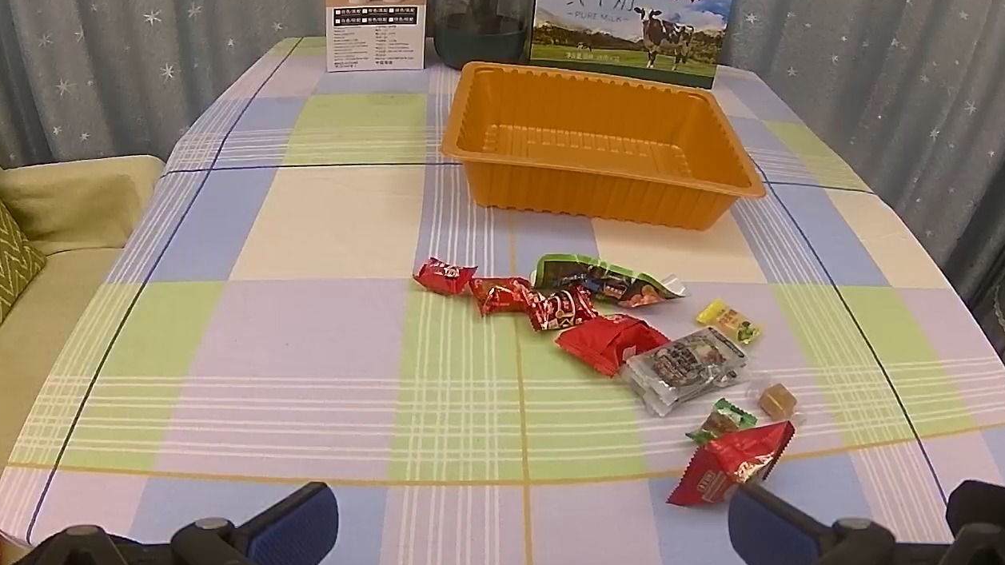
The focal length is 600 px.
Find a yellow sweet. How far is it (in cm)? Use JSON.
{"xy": [727, 321], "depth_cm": 42.6}
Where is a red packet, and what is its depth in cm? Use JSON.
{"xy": [734, 465], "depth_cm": 30.0}
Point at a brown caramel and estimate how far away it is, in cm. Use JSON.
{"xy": [778, 400], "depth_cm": 37.4}
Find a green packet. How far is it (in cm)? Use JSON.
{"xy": [602, 277], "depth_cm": 42.5}
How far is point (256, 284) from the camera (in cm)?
41.8
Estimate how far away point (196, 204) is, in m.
0.48
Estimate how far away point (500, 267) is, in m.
0.46
